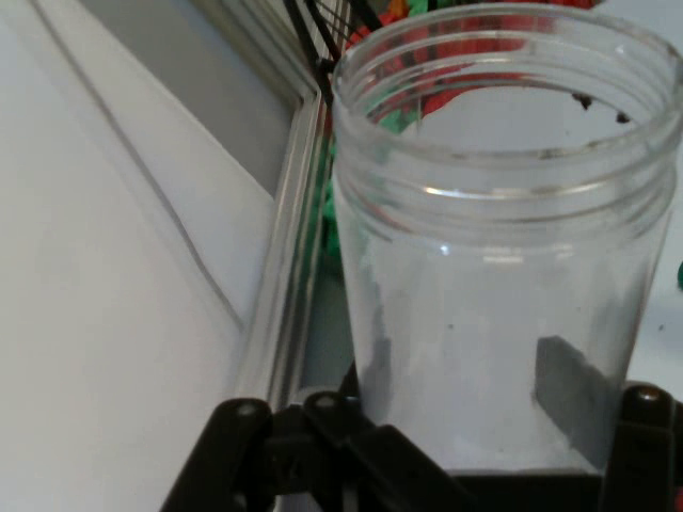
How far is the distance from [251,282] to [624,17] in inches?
21.62

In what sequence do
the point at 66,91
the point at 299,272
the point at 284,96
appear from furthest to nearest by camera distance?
the point at 284,96
the point at 299,272
the point at 66,91

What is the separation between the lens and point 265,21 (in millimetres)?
1098

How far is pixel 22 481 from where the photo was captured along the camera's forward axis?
1.759 feet

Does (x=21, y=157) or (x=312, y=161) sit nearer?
(x=21, y=157)

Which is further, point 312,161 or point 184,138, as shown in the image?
point 312,161

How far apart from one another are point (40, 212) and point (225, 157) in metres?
0.340

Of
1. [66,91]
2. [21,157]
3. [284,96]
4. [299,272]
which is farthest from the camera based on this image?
[284,96]

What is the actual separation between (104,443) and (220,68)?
2.092 ft

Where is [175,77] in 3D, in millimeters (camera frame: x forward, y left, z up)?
(924, 236, 255)

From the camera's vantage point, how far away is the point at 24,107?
26.85 inches

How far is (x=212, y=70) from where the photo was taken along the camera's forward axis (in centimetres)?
101.5

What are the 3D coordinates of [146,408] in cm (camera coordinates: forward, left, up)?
(66.4, 19.9, -15.5)

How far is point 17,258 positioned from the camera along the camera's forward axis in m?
0.611

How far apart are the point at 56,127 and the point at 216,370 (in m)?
0.325

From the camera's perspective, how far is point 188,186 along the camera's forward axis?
0.849m

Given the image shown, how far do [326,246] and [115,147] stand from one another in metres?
0.328

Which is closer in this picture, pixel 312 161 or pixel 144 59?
pixel 144 59

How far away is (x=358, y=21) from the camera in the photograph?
49.67 inches

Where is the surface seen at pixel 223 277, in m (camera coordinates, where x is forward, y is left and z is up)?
(0.837, 0.153, -0.028)

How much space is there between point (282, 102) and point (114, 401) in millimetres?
681

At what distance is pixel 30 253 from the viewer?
0.625 metres

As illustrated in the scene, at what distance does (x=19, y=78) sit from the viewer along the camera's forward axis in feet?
2.271
